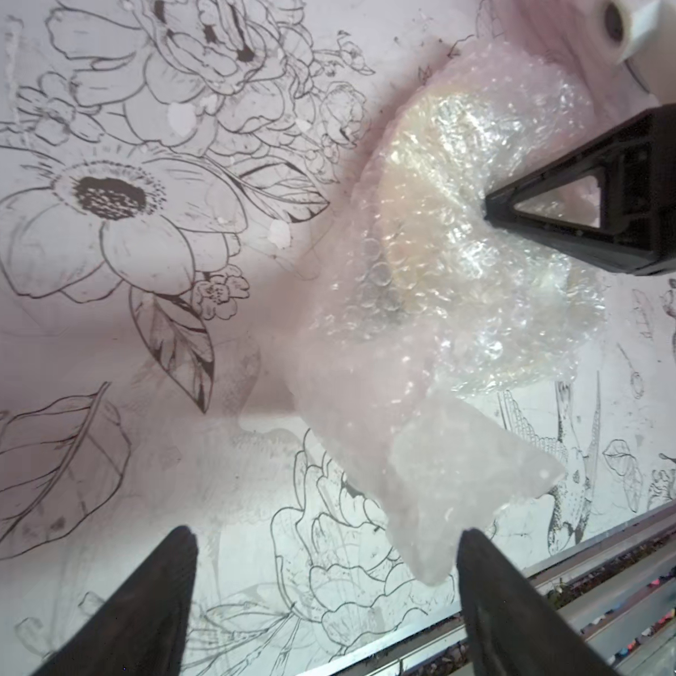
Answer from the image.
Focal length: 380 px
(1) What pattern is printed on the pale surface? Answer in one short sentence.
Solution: It has dark line drawings of flowers and leaves.
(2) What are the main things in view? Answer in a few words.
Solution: Bubble-wrapped item, patterned surface, black gripper parts, metal rails
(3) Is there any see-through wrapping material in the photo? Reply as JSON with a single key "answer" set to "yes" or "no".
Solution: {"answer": "yes"}
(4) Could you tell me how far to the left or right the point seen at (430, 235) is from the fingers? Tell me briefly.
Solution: About 4.8 cm to the right, I think.
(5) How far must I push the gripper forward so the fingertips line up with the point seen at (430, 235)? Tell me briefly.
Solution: Roughly 12.6 cm.
